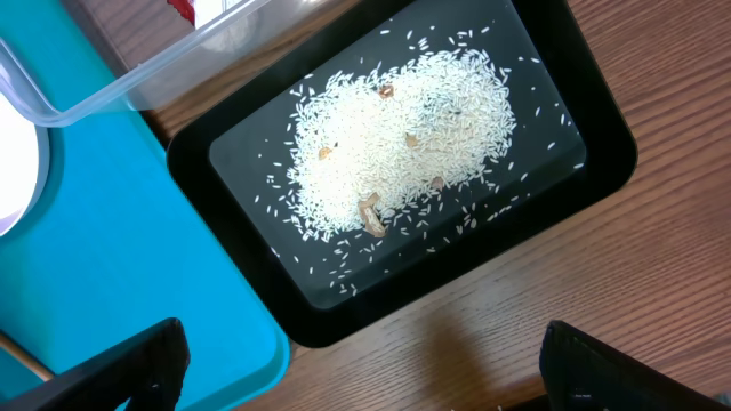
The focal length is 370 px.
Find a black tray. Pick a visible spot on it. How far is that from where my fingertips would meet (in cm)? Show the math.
Where the fingertips would meet: at (361, 340), depth ≈ 9.5 cm
Black tray: at (577, 171), depth ≈ 27.8 cm
Ahead = object depth - fingertip depth = 27.8 - 9.5 = 18.3 cm
Right of the fingertips ≈ 16.2 cm
Down from the fingertips ≈ -5.9 cm
Total distance = √(ahead² + right² + down²) = √(18.3² + 16.2² + (-5.9)²) = 25.1 cm
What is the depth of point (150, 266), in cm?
31.6
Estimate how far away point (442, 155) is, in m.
0.279
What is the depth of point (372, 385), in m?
0.334
